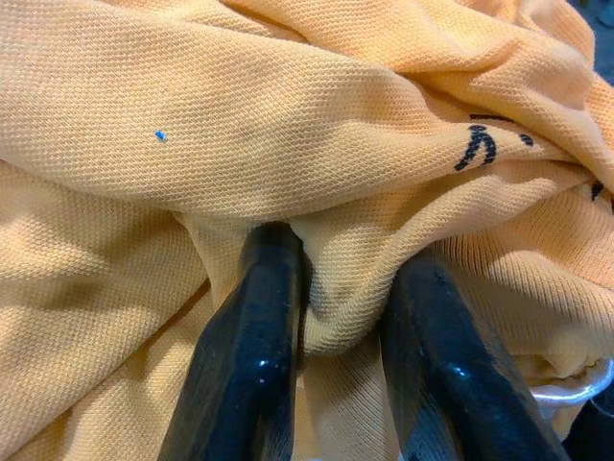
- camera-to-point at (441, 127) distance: 8.0 cm.
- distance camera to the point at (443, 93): 8.5 cm.
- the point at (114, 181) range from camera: 7.1 cm.
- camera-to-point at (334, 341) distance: 7.7 cm.
